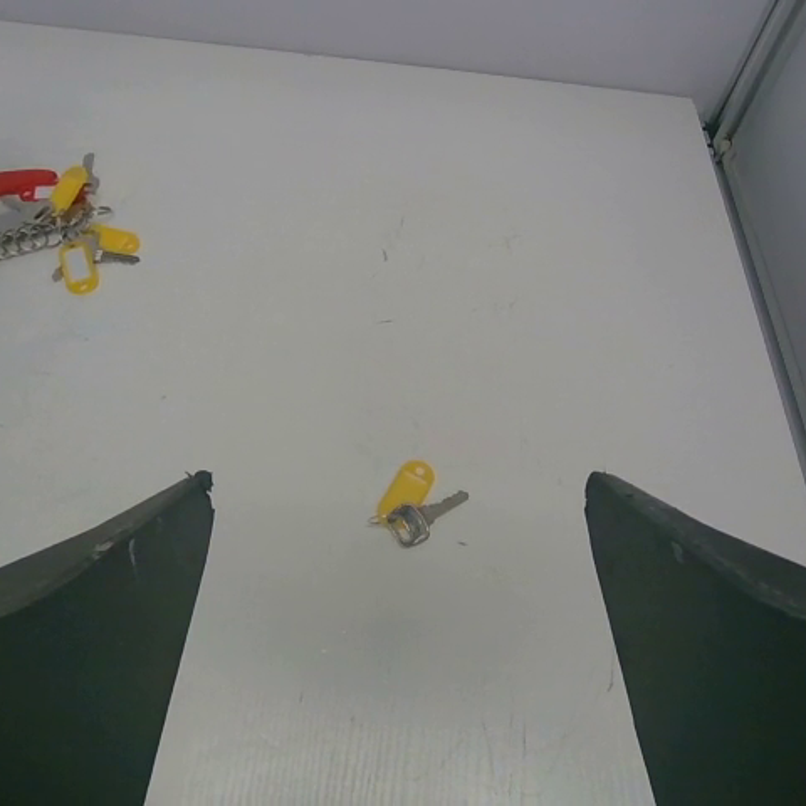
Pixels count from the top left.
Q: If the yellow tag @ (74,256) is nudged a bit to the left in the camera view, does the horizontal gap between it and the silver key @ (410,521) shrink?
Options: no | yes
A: no
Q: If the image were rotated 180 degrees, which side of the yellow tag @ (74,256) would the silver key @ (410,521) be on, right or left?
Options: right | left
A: left
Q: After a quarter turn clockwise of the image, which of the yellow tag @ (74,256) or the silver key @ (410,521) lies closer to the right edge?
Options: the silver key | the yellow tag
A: the yellow tag
